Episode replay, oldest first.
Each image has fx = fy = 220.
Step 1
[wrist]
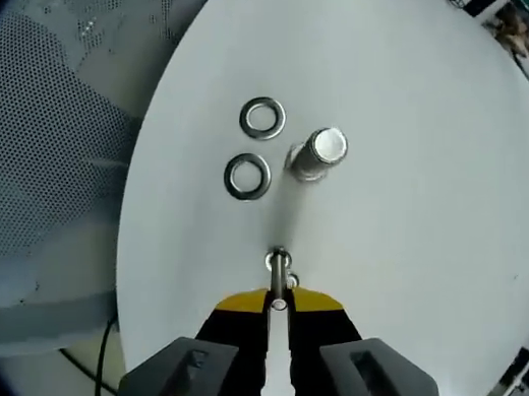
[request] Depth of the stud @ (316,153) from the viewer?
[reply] 9.9 cm.
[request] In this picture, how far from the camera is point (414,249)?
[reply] 16.6 cm.
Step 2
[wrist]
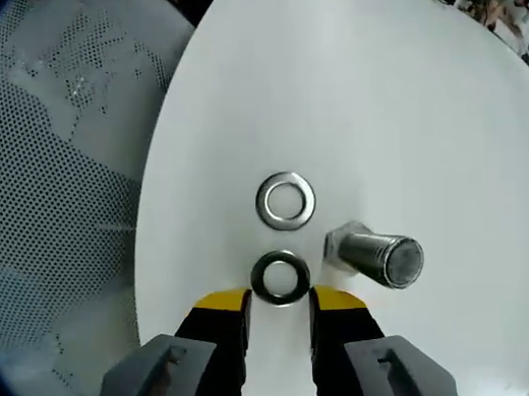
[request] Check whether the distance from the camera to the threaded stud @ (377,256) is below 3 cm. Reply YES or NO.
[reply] NO.
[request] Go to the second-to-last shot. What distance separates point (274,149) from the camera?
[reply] 16.7 cm.
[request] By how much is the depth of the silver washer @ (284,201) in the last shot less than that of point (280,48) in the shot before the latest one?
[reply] 3.1 cm.
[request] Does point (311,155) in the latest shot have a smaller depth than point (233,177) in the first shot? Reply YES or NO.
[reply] YES.
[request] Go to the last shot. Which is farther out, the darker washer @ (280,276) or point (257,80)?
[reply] Point (257,80).
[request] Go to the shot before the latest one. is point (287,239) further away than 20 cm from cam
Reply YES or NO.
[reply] NO.
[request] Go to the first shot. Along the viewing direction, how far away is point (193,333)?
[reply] 17.2 cm.
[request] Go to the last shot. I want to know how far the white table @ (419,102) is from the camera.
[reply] 13.6 cm.
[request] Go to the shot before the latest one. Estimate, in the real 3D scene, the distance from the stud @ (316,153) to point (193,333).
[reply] 19.4 cm.
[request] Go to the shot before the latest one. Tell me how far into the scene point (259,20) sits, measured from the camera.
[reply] 16.5 cm.
